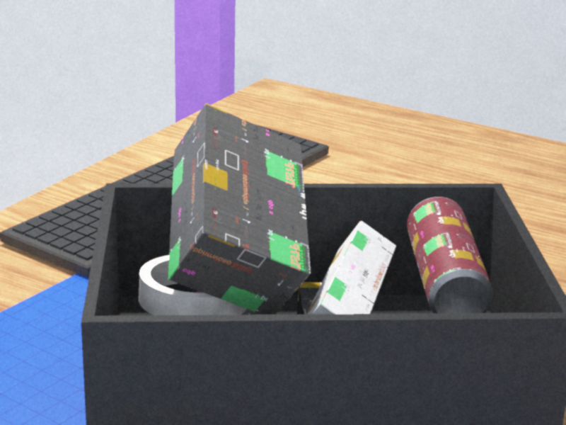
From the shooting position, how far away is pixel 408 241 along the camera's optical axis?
115.9 centimetres

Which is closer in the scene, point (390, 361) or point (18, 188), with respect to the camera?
point (390, 361)

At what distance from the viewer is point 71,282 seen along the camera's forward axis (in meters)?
1.193

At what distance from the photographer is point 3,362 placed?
3.464ft

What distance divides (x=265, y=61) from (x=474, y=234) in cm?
309.0

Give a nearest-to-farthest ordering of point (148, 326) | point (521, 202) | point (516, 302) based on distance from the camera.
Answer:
1. point (148, 326)
2. point (516, 302)
3. point (521, 202)

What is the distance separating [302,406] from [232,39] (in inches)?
74.68

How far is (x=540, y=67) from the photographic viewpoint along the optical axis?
166.12 inches

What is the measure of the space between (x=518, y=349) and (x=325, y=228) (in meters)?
0.281

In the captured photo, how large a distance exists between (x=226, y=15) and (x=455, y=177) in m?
1.330

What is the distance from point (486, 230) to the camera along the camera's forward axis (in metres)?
1.159

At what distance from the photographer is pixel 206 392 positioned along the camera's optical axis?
920 millimetres

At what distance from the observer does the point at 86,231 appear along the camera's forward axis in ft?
4.136

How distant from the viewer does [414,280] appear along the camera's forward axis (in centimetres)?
117.7

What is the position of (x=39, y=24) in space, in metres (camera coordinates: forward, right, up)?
(4.537, -0.929, 0.718)

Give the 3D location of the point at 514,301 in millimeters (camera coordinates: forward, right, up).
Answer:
(1065, 208, -80)

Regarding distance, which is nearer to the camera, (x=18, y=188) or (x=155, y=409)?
(x=155, y=409)

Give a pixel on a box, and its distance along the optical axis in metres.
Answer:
(354, 274), 1.015 metres
